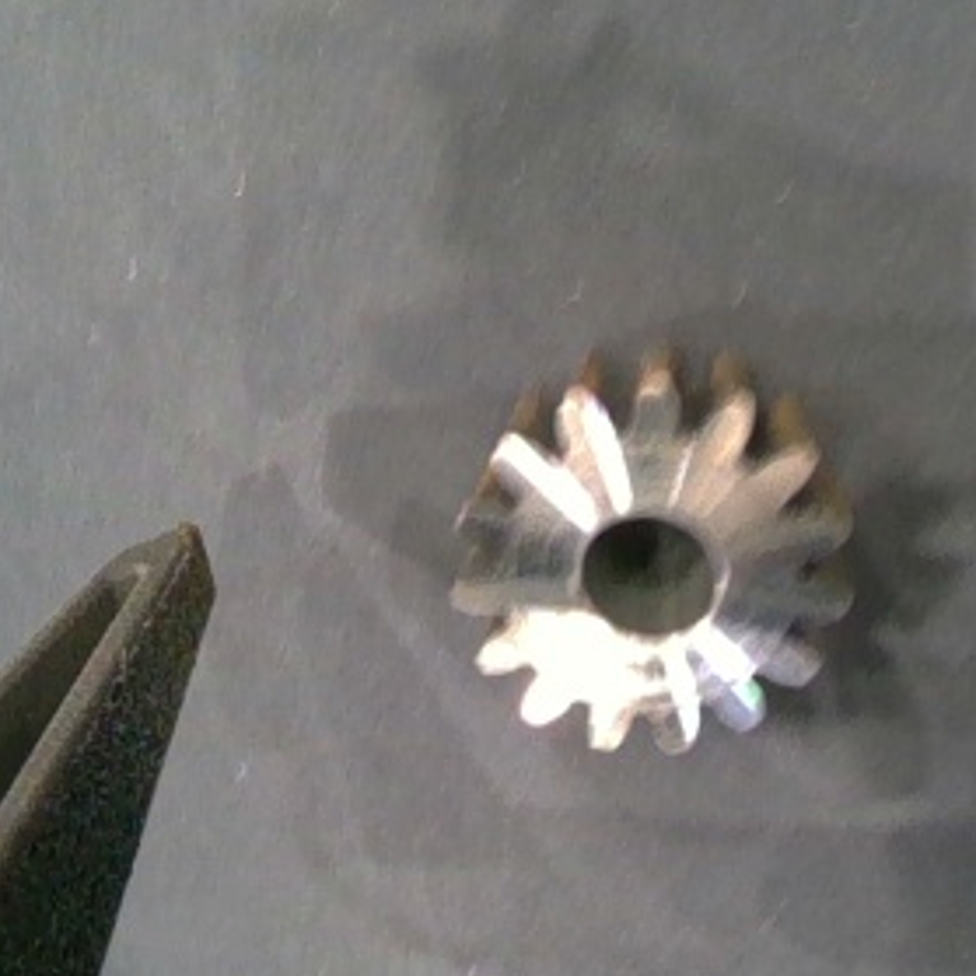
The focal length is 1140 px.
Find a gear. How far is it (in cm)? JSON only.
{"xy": [652, 575], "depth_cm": 12.6}
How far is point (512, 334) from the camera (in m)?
0.136
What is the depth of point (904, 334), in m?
0.132
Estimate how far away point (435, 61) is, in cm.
12.5
